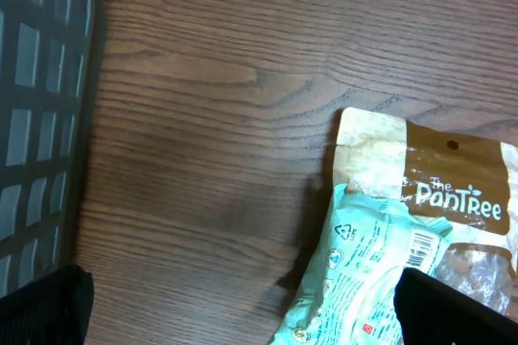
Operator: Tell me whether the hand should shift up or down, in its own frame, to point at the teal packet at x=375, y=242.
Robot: down
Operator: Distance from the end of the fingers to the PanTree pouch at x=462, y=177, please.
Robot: 17.8cm
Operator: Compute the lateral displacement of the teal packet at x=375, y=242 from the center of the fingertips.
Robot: 8.1cm right
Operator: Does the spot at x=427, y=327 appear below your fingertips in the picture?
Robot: yes
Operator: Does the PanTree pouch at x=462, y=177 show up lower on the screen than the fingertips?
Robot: no
